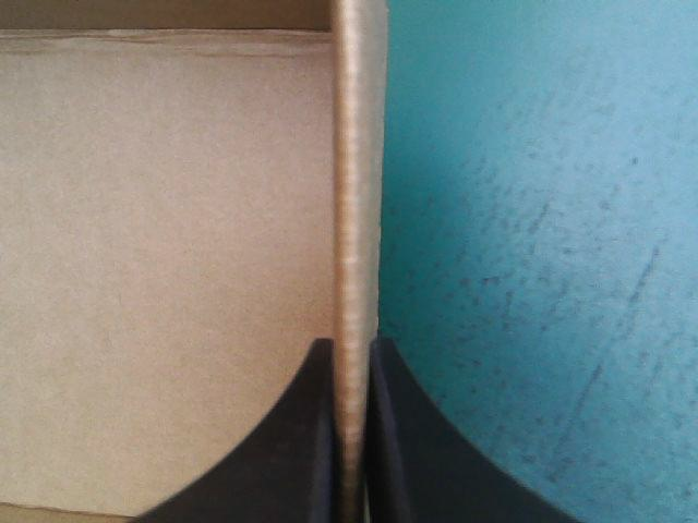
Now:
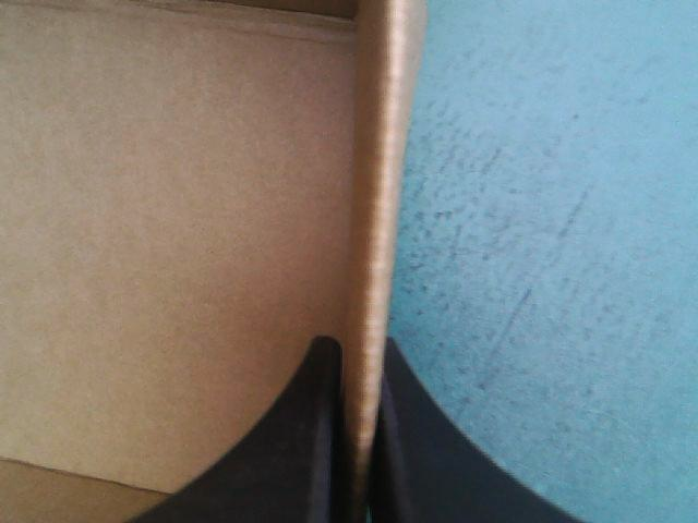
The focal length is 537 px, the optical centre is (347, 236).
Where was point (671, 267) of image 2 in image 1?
out of view
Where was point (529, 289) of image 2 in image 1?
[599, 365]
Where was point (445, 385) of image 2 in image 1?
hidden
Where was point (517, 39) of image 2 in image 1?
[556, 83]
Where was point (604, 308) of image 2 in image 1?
[697, 389]
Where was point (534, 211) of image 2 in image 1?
[596, 272]
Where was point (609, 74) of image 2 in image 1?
[671, 107]
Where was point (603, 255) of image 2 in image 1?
[688, 319]
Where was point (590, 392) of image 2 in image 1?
[687, 487]
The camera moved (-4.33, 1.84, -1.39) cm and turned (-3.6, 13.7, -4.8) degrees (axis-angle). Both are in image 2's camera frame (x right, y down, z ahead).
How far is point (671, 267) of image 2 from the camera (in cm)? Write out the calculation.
Match in image 1: out of view, so can't triangulate
Depth by eye ~ 25.2 cm
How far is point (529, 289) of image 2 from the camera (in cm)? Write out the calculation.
Match in image 1: (599, 365)
Lens distortion: small
Corrected for the turn = (599, 365) rotated by (3.6, -13.7, 4.8) degrees = (445, 335)
Disparity in x = 445 - 529 = -84 px
Pixels from centre = 445 - 347 = 98 px
Depth = (focal length * move right - pixels from centre * move ahead) / disparity = (537 * (-4.33) - 98 * (-1.39)) / (-84) = (-2325.21 - (-136.22)) / (-84) = -2188.99 / (-84) = 26.1 cm
